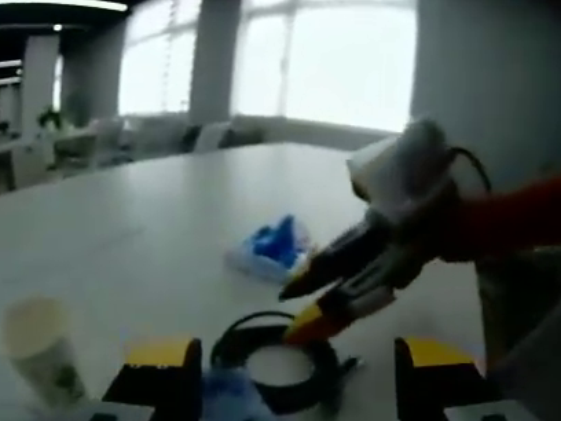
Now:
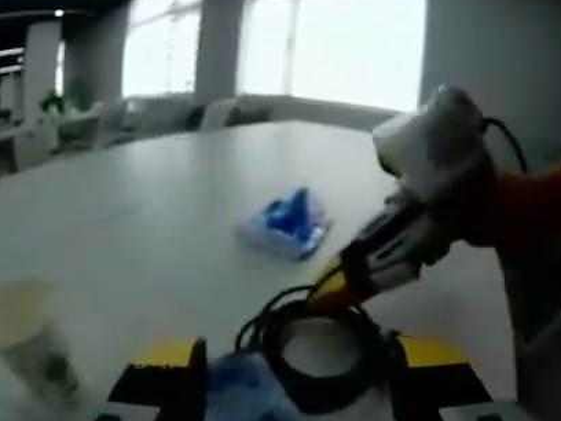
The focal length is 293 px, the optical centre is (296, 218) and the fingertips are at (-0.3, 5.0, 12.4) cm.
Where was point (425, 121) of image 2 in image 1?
[396, 151]
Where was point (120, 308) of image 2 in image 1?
[120, 326]
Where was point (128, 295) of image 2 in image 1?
[127, 313]
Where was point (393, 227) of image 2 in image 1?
[366, 251]
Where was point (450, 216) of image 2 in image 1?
[421, 238]
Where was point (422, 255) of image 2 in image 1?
[397, 278]
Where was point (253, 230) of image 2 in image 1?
[242, 256]
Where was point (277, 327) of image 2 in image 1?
[260, 345]
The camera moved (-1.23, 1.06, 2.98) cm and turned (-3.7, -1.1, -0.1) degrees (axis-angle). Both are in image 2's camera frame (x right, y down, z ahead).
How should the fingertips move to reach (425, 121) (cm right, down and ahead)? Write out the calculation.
In image 1: (396, 151)
Lens distortion: too large to triangulate
Depth by eye ~ 16.6 cm
Right of the camera ~ 8.2 cm
Down from the camera ~ -6.1 cm
Offset = (right, down, depth) - fingertips = (8.2, -6.1, 16.6) - (-0.3, 5.0, 12.4) = (8.5, -11.1, 4.2) cm
Between the fingers? no
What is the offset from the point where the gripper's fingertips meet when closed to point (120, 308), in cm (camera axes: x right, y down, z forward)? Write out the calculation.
In image 1: (120, 326)
Lens distortion: too large to triangulate
Depth by eye ~ 23.3 cm
Right of the camera ~ -16.8 cm
Down from the camera ~ 8.7 cm
Offset = (right, down, depth) - fingertips = (-16.8, 8.7, 23.3) - (-0.3, 5.0, 12.4) = (-16.5, 3.7, 10.9) cm
Between the fingers? no
